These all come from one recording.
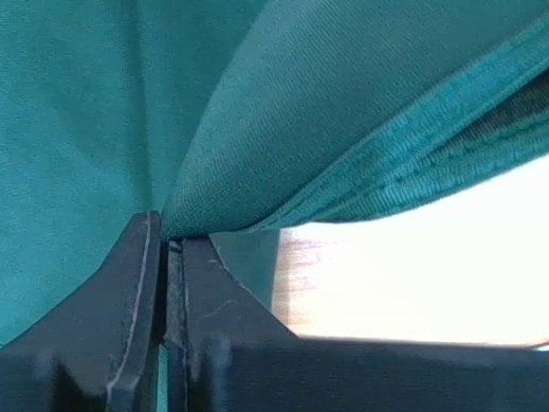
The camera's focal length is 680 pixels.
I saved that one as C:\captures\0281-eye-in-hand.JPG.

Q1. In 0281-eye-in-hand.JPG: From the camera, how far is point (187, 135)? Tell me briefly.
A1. The camera is separated from point (187, 135) by 29.2 centimeters.

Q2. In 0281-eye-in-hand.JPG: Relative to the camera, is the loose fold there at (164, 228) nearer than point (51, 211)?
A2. Yes.

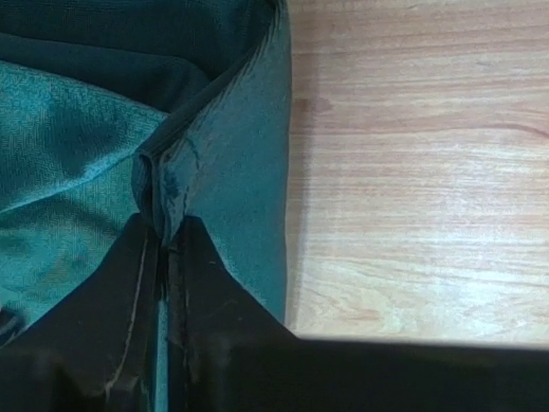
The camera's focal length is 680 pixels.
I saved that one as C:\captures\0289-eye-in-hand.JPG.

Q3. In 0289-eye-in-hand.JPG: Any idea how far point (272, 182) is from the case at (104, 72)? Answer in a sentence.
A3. Taking depth into account, point (272, 182) and the case at (104, 72) are 5.2 centimeters apart.

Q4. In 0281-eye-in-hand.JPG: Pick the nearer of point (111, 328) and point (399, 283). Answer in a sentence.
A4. Comparing point (111, 328) and point (399, 283), the smaller distance from the camera belongs to point (111, 328).

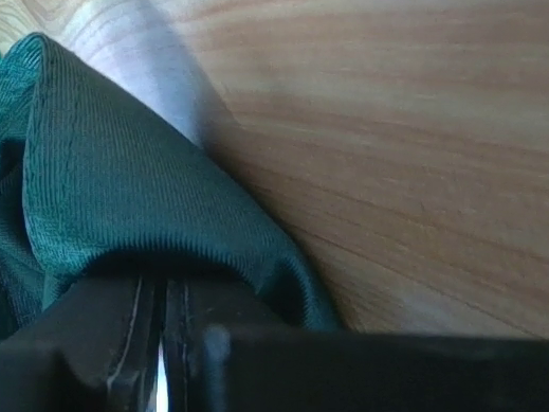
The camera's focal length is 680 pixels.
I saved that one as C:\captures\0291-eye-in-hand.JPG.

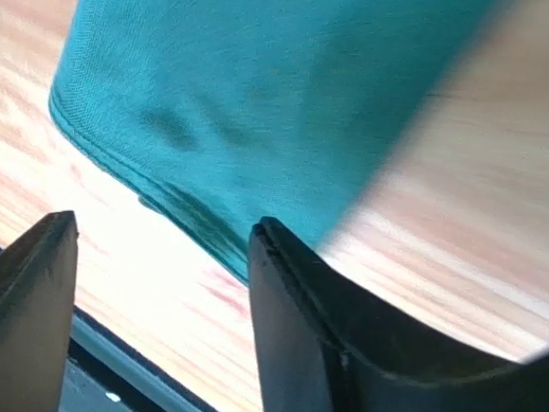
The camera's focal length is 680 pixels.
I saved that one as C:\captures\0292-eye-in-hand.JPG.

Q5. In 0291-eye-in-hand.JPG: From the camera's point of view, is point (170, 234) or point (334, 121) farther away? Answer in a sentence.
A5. Between point (334, 121) and point (170, 234), the more distant from the lens is point (170, 234).

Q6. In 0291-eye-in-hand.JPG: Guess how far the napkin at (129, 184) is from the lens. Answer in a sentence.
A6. The picture puts the napkin at (129, 184) at a depth of 10.6 centimeters.

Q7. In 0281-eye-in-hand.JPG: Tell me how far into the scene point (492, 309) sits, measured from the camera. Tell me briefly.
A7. Point (492, 309) is at a depth of 32.0 centimeters.

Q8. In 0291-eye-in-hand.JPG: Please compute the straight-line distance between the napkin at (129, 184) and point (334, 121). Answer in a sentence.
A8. The direct distance between the napkin at (129, 184) and point (334, 121) works out to 3.9 centimeters.

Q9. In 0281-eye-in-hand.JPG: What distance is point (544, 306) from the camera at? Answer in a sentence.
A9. From where the picture was taken, point (544, 306) is about 31.9 centimeters away.

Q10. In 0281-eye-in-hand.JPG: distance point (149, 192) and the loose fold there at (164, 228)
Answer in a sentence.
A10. The segment joining point (149, 192) and the loose fold there at (164, 228) has a length of 17.1 centimeters.

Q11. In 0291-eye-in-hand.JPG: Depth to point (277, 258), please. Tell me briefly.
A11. The z-distance from the camera to point (277, 258) is 11.0 centimeters.

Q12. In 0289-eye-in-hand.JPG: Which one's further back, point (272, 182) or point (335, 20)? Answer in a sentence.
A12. Measured from the camera, the farther of point (272, 182) and point (335, 20) is point (272, 182).

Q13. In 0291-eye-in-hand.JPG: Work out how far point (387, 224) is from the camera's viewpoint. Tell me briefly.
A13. The camera is separated from point (387, 224) by 8.5 centimeters.

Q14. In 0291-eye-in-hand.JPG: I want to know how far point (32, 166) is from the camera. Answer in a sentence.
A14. Relative to the camera, point (32, 166) sits at a depth of 10.4 centimeters.

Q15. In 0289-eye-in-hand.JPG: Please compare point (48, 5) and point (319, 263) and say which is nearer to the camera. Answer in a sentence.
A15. Comparing how far point (48, 5) and point (319, 263) are from the camera, the nearer is point (48, 5).

